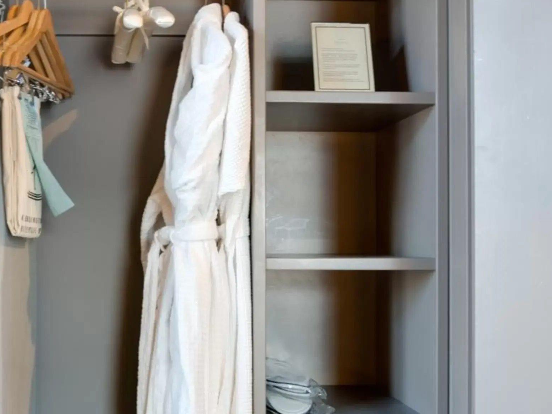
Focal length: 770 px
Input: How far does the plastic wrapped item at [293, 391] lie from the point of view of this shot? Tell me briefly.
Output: 5.0 feet.
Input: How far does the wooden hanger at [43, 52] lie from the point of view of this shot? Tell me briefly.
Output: 4.9 feet.
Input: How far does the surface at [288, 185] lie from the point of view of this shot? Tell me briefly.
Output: 5.8 feet.
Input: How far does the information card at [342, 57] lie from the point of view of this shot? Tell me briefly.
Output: 5.0 feet.
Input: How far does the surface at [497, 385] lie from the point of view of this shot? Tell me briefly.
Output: 4.1 feet.
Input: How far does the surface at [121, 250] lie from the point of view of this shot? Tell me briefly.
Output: 5.7 feet.
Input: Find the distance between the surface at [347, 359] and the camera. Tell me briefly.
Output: Looks like 5.8 feet.
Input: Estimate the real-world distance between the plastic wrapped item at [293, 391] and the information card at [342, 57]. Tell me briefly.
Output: That's roughly 2.2 feet.
